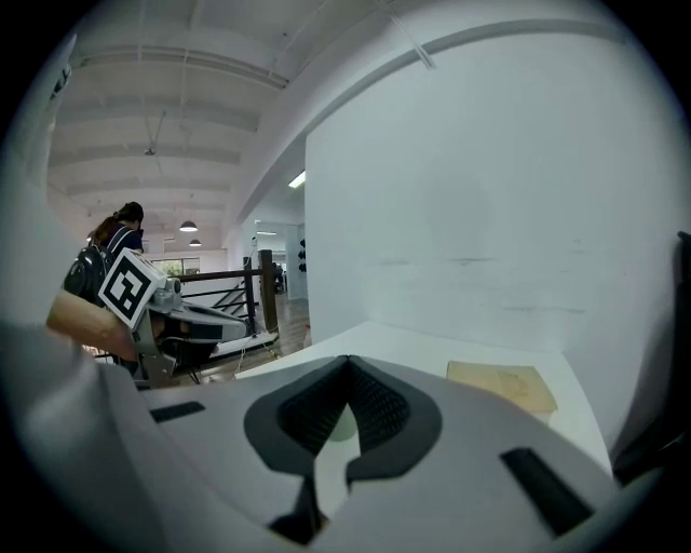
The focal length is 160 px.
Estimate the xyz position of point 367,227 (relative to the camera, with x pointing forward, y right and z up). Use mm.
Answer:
(763, 90, 244)

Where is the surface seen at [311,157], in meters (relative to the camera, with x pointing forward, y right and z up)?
(1.057, -0.286, 0.919)

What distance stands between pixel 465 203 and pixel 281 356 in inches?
85.35

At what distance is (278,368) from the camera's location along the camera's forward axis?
0.424 meters

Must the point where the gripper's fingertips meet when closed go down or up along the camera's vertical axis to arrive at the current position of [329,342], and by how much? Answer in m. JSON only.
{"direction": "down", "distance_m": 0.192}

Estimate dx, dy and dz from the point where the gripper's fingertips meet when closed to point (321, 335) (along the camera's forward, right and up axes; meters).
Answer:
(1.010, -0.192, -0.359)

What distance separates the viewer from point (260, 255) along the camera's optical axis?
2.019m

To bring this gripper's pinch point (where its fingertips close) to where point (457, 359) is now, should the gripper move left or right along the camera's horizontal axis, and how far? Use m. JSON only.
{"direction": "right", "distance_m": 0.330}

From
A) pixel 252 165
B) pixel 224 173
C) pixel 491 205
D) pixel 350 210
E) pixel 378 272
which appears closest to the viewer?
pixel 491 205

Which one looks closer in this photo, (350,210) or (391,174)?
(391,174)

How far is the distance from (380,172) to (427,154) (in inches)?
8.89

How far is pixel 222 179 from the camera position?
3637mm

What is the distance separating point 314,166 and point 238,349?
2.207 meters

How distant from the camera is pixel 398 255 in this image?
0.660 meters

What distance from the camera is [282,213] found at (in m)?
4.419

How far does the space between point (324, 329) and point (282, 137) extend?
6.193 ft

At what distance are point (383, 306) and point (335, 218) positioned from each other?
22.29 inches

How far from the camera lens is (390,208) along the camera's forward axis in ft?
2.189

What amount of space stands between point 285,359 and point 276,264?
15.774ft

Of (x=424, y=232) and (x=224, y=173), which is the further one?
(x=224, y=173)

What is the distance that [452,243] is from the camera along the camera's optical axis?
1.662 feet

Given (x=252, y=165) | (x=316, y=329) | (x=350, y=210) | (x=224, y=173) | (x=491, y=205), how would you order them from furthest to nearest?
1. (x=224, y=173)
2. (x=252, y=165)
3. (x=316, y=329)
4. (x=350, y=210)
5. (x=491, y=205)

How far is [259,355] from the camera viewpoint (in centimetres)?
175.4

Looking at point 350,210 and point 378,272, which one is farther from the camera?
point 350,210

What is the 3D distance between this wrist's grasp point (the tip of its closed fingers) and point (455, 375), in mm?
355

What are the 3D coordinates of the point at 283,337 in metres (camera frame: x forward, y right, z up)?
(2.311, -1.004, -0.915)

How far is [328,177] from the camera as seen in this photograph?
936 mm
